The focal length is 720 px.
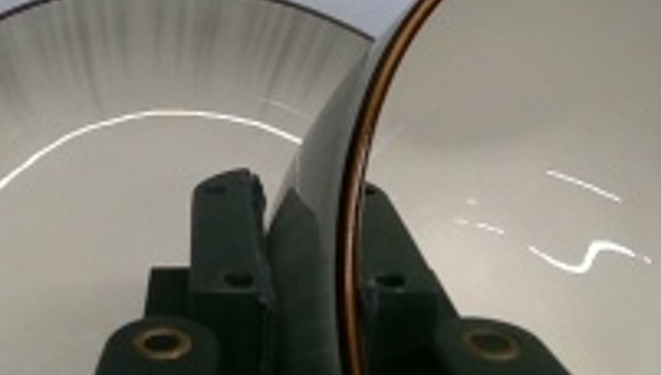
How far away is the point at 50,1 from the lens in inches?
6.42

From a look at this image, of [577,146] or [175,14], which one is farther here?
[175,14]

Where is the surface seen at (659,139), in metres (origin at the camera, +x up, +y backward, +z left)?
(0.008, -0.125, -0.052)

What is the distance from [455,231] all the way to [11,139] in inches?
4.13

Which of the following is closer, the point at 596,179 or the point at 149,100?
the point at 596,179

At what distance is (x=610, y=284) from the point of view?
0.144m

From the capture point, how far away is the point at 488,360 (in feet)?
0.235

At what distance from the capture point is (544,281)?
148 mm

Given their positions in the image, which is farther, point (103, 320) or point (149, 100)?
point (149, 100)

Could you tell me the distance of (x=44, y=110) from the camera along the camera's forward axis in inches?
6.69

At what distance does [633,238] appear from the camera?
13.7 cm

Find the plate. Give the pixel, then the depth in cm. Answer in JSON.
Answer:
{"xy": [8, 192], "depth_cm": 16.3}

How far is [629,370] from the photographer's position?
0.155 metres

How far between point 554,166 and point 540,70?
0.024 meters

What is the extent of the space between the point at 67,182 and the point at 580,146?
116 millimetres

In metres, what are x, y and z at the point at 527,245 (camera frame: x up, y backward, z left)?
(-0.011, -0.144, -0.037)

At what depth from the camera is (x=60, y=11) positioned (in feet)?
0.544

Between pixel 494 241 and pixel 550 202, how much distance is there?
0.013 metres

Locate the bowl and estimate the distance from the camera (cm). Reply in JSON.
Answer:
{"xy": [649, 205], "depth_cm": 13.3}
